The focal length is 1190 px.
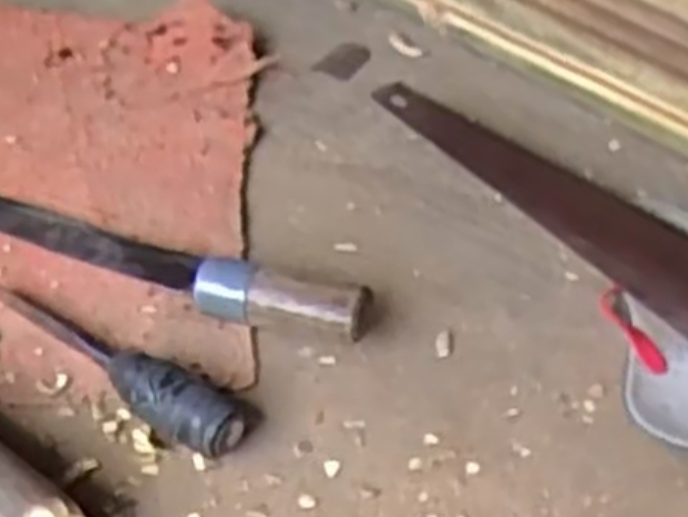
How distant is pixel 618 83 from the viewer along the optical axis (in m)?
0.893

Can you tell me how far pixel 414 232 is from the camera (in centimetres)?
83.1

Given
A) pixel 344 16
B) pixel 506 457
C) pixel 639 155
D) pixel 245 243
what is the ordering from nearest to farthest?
pixel 506 457
pixel 245 243
pixel 639 155
pixel 344 16

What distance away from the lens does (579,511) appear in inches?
25.62

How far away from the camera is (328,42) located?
1.022 meters

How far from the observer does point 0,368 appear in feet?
2.310

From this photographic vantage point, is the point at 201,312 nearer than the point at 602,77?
Yes

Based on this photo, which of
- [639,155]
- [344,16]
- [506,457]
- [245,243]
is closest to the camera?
[506,457]

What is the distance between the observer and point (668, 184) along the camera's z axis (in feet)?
2.833

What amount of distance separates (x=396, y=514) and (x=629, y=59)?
420 millimetres

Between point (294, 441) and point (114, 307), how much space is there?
0.152m

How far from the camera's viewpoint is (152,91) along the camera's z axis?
0.945 m

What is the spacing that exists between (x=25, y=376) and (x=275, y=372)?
0.151m

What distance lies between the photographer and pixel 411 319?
0.758 metres

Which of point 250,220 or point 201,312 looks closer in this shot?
point 201,312

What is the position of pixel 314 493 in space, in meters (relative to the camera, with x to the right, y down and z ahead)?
(-0.016, 0.130, 0.651)

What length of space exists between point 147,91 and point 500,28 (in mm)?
282

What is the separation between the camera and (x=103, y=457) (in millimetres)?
660

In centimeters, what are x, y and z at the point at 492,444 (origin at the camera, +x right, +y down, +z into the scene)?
(8.6, 10.7, 68.4)

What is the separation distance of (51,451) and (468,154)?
0.375m

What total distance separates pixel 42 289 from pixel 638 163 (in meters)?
0.436

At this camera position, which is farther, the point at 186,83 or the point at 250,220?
the point at 186,83

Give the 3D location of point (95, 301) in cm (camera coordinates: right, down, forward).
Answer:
(-15.7, 2.7, 74.6)
